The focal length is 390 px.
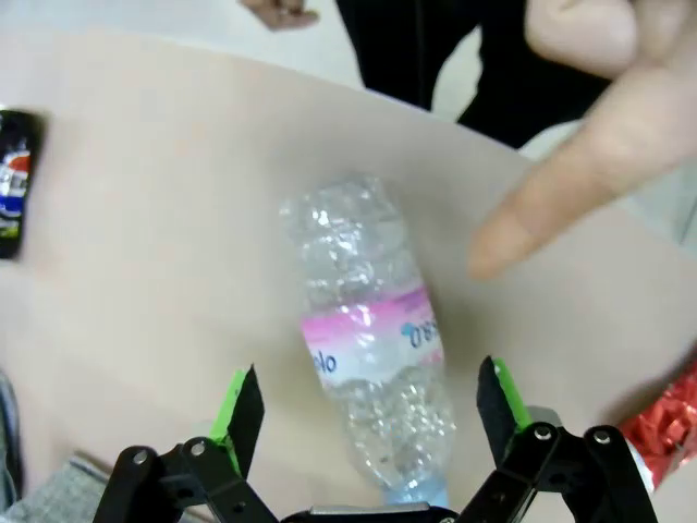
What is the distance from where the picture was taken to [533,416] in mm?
99

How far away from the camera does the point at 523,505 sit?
69mm

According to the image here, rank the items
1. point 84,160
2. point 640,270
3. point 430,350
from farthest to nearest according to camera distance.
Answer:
1. point 84,160
2. point 640,270
3. point 430,350

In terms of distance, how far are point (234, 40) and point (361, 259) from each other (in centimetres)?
118.6

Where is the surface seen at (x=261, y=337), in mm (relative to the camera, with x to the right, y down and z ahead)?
(-43, 33, 202)

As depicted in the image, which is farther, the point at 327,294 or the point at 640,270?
the point at 640,270

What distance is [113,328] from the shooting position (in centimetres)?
21.1

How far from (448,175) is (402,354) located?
94 millimetres

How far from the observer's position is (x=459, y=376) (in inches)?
7.63

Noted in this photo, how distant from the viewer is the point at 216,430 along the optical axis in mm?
102

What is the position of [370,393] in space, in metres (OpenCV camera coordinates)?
(0.010, 0.047, 0.152)

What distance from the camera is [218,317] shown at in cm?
20.4

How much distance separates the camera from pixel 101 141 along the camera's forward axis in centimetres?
20.5

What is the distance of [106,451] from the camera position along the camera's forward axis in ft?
0.718

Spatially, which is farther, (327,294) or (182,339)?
(182,339)

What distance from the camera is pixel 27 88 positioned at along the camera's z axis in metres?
0.210

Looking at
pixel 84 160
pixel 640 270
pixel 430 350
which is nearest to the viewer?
pixel 430 350

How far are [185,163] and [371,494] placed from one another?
211mm

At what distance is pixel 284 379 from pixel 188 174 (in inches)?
4.77

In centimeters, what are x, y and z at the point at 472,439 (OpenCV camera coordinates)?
(6.8, 9.0, 19.6)

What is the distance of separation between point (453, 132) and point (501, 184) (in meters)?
0.035

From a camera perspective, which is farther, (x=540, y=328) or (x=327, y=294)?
(x=540, y=328)

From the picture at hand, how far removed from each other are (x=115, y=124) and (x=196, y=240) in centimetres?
9.5
